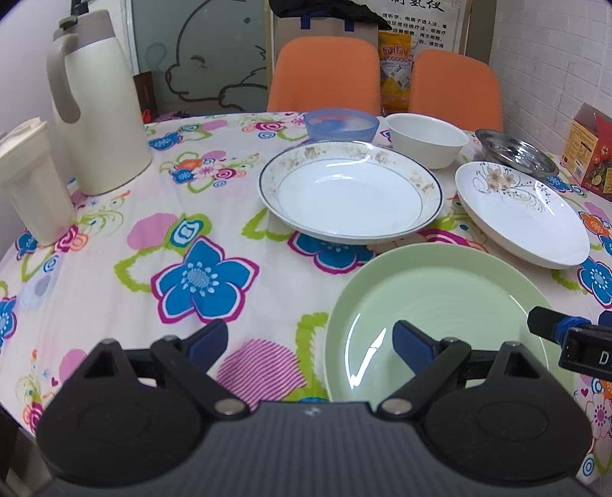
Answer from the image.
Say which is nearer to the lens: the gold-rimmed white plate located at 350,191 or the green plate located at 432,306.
green plate
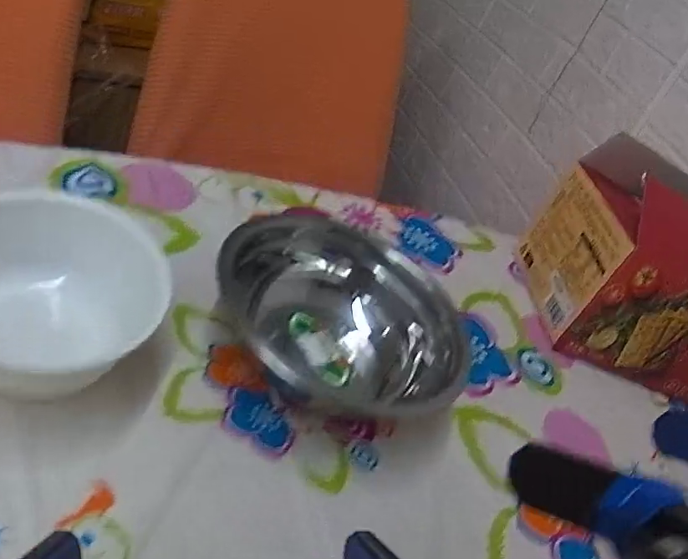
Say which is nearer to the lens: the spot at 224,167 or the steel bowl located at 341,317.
steel bowl located at 341,317
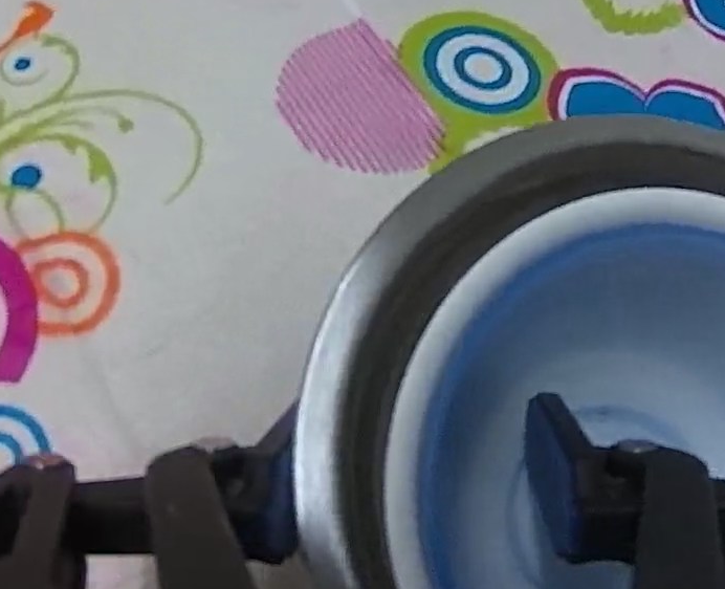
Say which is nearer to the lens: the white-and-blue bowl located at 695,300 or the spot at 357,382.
spot at 357,382
